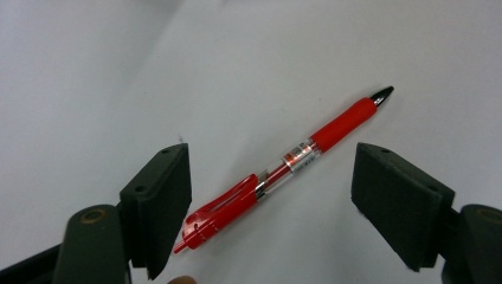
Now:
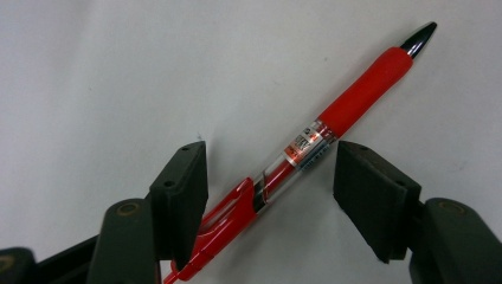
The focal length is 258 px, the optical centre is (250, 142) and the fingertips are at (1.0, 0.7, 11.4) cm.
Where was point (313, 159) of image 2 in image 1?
[303, 165]
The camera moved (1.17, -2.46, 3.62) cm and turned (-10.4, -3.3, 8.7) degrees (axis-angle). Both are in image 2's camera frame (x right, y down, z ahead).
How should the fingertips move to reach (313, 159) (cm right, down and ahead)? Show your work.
Same point in image 1: (303, 165)
Lens distortion: small
Without the rotation = (303, 165) rotated by (10.4, 3.3, -8.7) degrees = (318, 109)
Shift in y = 109 - 159 = -50 px
Pixels from centre = 109 - 142 = -33 px
Depth = (focal length · move down - pixels from centre · move ahead) / shift = (258 · (-2.46) - (-33) · 3.62) / (-50) = (-634.68 - (-119.46)) / (-50) = -515.22 / (-50) = 10.3 cm
Right of the camera = (x - centre x) · depth / focal length = (313 - 250) · 10.3 / 258 = 2.5 cm
Down from the camera = (y - centre y) · depth / focal length = (159 - 142) · 10.3 / 258 = 0.7 cm
From the fingertips = (right, down, depth) - fingertips = (2.5, 0.7, 10.3) - (1.0, 0.7, 11.4) = (1.5, 0.0, -1.1) cm
Between the fingers? yes
